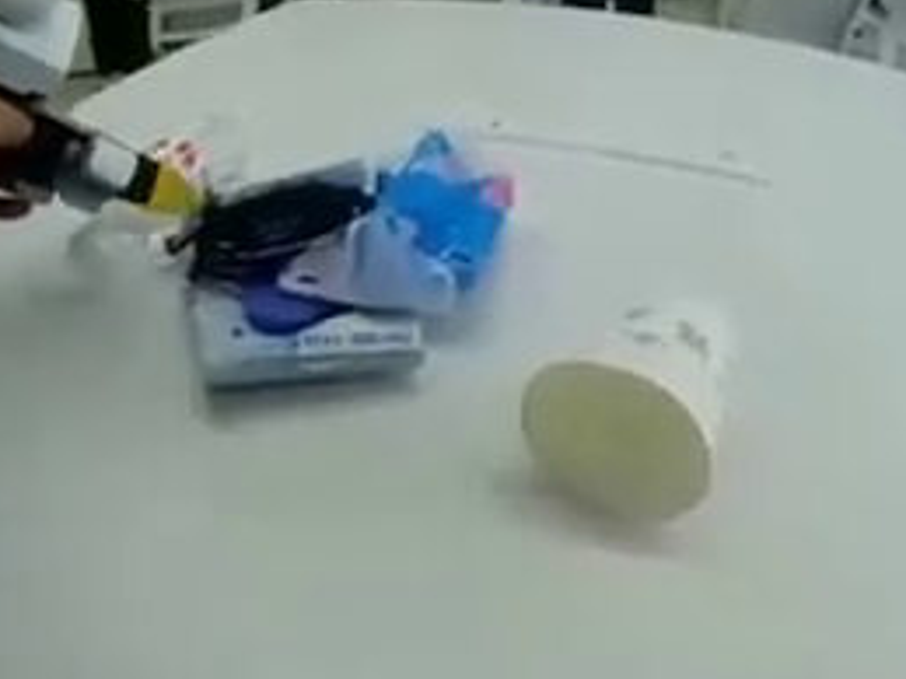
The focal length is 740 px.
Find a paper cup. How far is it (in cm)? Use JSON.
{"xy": [620, 421], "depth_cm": 26.0}
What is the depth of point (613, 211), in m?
0.475
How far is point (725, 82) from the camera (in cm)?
72.6
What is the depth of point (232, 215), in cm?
44.4
